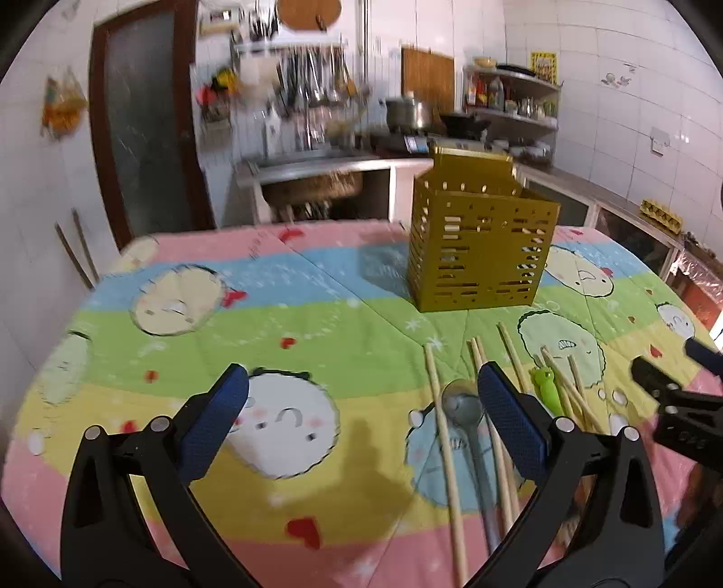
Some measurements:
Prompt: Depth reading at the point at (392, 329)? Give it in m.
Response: 0.268

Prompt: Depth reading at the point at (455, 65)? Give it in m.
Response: 1.417

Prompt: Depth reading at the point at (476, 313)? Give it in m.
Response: 0.287

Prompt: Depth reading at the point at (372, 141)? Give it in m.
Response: 1.355

